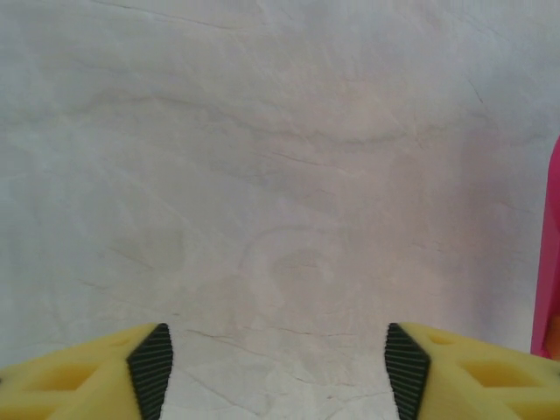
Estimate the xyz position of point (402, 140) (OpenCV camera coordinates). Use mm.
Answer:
(79, -44, 212)

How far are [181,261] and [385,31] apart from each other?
0.617 feet

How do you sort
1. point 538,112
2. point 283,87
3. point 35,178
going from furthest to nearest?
point 538,112 → point 283,87 → point 35,178

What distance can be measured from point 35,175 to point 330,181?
141 millimetres

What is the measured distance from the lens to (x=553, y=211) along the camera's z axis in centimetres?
18.3

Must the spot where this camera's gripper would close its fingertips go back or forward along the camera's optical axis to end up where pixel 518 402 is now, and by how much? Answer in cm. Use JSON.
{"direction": "back", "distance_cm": 3.7}

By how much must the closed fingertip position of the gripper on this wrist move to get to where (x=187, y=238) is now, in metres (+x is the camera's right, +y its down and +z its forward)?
(-0.042, -0.022, 0.070)

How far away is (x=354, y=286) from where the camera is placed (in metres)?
0.190

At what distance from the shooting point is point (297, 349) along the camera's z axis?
0.175 metres

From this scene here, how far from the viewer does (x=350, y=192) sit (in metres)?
0.196

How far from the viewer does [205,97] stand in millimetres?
173

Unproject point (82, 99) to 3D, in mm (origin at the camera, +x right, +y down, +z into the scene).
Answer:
(-87, -51, 154)

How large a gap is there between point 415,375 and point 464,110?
212mm

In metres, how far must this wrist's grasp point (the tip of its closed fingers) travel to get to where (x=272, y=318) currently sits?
0.082

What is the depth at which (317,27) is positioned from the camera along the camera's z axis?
200 millimetres

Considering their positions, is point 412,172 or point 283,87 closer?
point 283,87

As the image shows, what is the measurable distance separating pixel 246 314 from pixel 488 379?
11.5cm

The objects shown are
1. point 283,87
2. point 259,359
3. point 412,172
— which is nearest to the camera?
point 259,359

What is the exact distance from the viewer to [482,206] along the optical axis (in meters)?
0.229

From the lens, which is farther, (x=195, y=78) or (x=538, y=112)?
(x=538, y=112)

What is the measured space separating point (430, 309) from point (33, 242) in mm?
210

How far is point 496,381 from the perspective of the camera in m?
0.070

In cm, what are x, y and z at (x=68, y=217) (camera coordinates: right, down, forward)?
(-8.9, 0.3, 14.7)

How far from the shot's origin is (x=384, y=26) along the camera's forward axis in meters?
0.218

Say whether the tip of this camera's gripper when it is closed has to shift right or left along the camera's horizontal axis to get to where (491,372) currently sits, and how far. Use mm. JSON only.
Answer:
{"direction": "right", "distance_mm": 44}

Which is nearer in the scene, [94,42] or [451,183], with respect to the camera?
[94,42]

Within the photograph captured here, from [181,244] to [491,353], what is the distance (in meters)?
0.128
